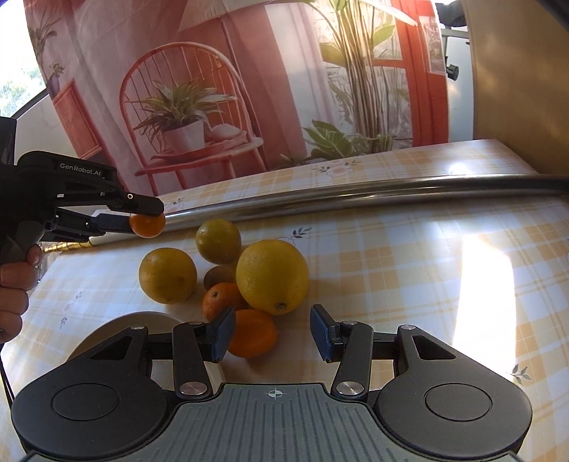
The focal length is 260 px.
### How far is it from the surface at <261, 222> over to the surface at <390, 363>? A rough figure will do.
Roughly 9 inches in a straight line.

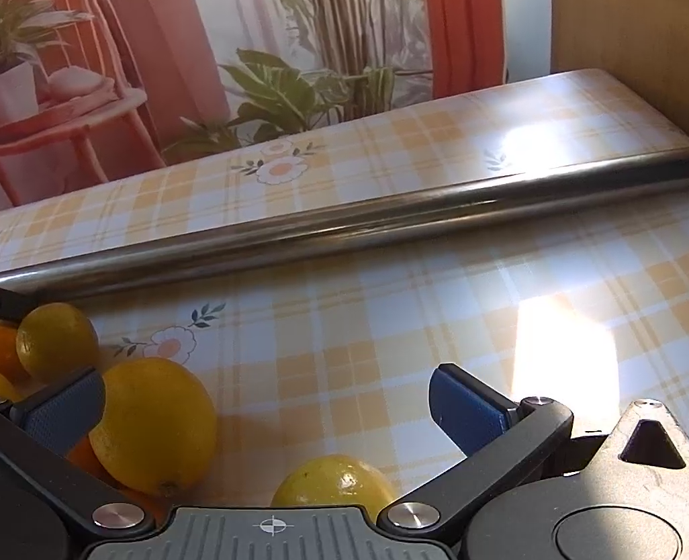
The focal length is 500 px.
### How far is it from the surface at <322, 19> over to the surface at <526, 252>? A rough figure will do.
Roughly 17 inches in a straight line.

